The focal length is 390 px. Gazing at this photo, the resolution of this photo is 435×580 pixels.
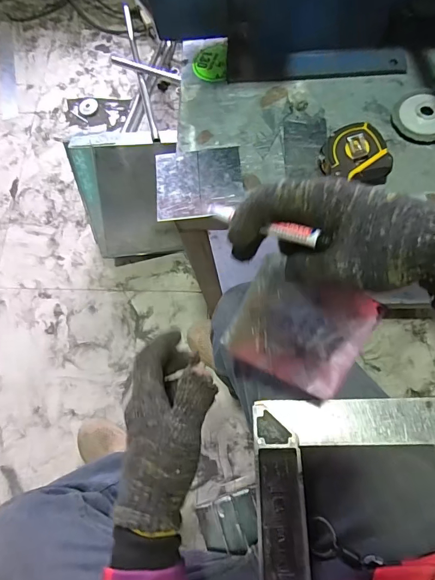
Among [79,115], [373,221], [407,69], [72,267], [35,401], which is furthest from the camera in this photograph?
[79,115]

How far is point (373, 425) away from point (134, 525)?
0.780 feet

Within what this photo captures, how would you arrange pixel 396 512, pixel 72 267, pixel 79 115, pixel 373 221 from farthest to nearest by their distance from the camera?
pixel 79 115
pixel 72 267
pixel 396 512
pixel 373 221

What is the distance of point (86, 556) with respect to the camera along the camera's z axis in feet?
1.375

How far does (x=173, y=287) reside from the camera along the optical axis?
40.95 inches

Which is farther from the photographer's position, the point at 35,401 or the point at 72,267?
the point at 72,267

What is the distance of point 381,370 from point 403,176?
582 millimetres

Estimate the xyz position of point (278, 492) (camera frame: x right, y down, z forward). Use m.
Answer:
(0.058, 0.192, 0.372)

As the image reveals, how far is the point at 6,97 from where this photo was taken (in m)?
1.243

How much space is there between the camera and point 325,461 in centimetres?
38.3

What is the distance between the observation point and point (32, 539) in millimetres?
413

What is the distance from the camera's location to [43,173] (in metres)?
1.151

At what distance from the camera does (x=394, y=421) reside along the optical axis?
386mm

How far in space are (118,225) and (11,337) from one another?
15.97 inches

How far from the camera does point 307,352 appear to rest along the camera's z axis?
342 mm

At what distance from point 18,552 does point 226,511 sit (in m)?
0.245

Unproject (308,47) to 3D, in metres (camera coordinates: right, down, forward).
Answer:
(0.124, -0.331, 0.535)

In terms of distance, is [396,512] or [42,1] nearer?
[396,512]

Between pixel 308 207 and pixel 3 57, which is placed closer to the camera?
pixel 308 207

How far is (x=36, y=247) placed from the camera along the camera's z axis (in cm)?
108.6

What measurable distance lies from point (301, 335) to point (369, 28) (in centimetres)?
44.7

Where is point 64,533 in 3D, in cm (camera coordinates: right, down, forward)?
(-16.9, 26.8, 43.2)

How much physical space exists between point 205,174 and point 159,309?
57.3cm
